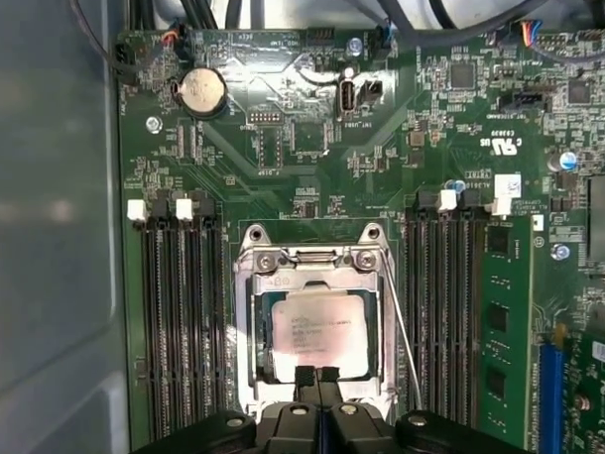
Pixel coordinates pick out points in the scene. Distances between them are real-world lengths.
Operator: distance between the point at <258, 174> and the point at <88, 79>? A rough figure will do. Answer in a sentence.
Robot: The segment joining the point at <258, 174> and the point at <88, 79> has a length of 8 cm.
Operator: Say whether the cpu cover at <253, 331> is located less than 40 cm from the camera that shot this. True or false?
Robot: True.
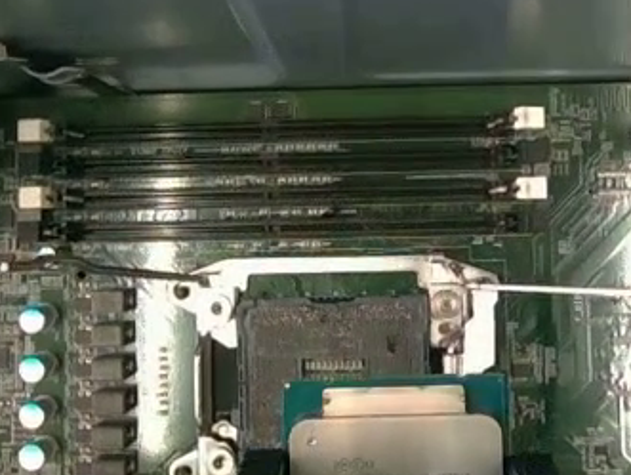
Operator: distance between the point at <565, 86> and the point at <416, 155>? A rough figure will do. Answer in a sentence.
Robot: The segment joining the point at <565, 86> and the point at <416, 155> has a length of 5 cm.
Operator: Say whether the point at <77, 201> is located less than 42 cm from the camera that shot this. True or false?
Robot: True.
